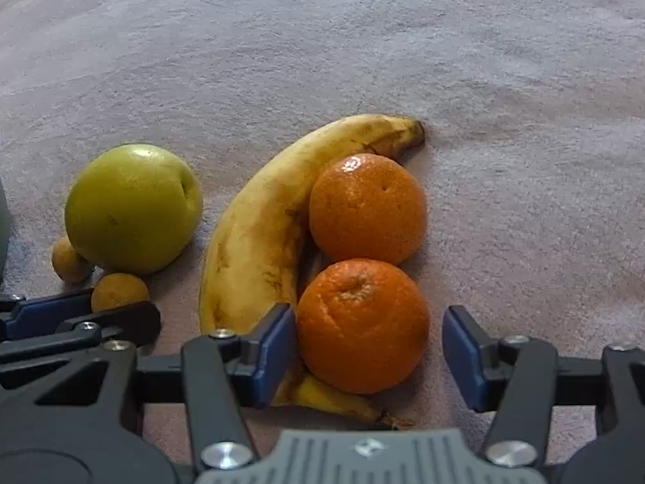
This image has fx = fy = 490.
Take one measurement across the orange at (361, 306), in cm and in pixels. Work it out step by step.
Actual span ≈ 4.6 cm
Edges: (358, 259), (368, 393)
Apparent span = sqrt((368 - 358)^2 + (393 - 259)^2) = 134 px
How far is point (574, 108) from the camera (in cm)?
24.3
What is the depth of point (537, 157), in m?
0.226
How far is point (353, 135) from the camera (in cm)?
22.4
